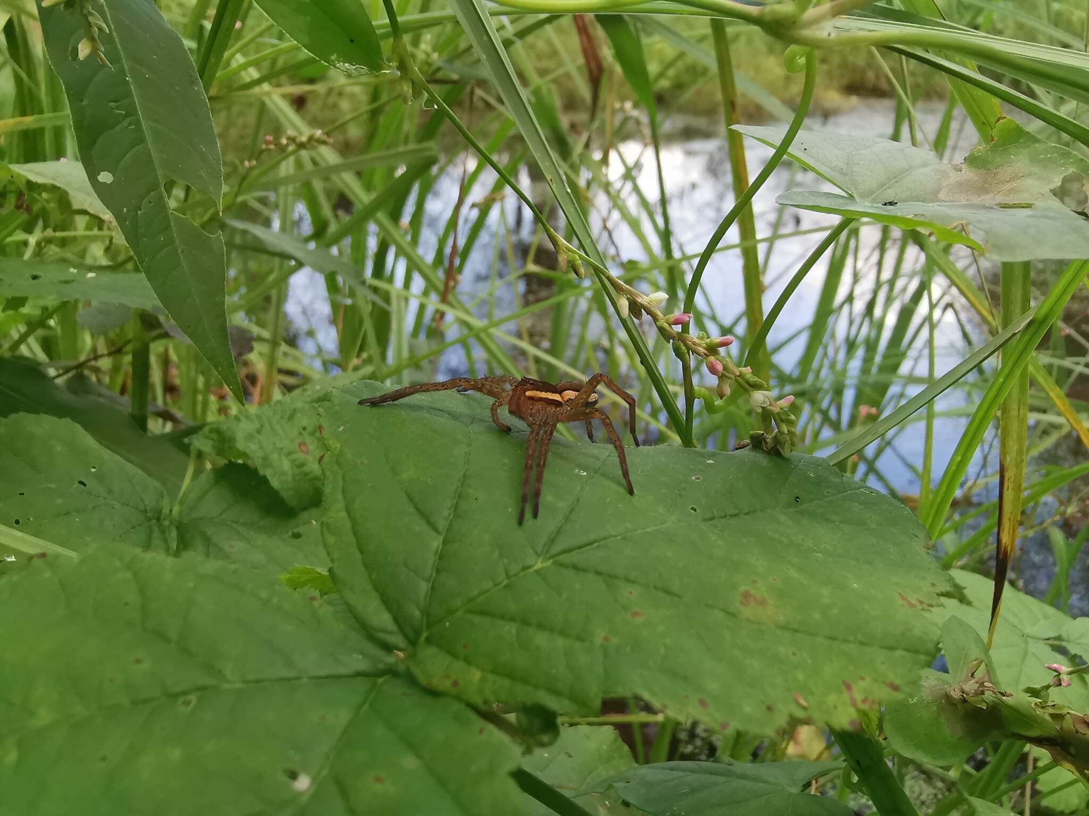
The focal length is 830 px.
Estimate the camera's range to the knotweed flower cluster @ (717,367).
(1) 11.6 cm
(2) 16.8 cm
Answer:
(1)
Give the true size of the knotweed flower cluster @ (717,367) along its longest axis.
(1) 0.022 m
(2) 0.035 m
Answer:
(2)
